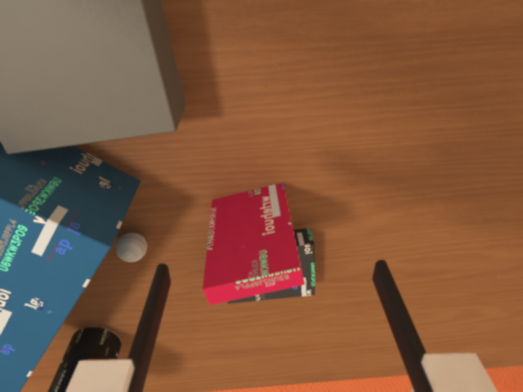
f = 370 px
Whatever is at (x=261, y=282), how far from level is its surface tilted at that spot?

1 degree

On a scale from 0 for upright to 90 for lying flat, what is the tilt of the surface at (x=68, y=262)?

90 degrees

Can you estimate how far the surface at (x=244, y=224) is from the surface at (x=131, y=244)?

11.0 centimetres

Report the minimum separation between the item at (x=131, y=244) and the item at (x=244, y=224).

6.9 centimetres

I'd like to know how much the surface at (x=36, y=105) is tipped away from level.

0 degrees

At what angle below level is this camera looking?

58 degrees

